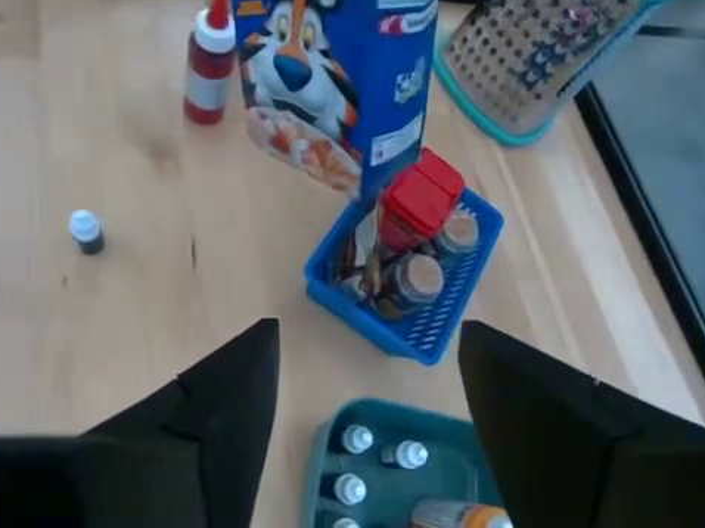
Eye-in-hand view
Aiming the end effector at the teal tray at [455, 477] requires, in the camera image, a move down.
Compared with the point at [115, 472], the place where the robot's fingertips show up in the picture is higher.
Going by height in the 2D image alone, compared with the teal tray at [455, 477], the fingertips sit higher.
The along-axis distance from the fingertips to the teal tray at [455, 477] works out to 7 in.
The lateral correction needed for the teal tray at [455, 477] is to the right.
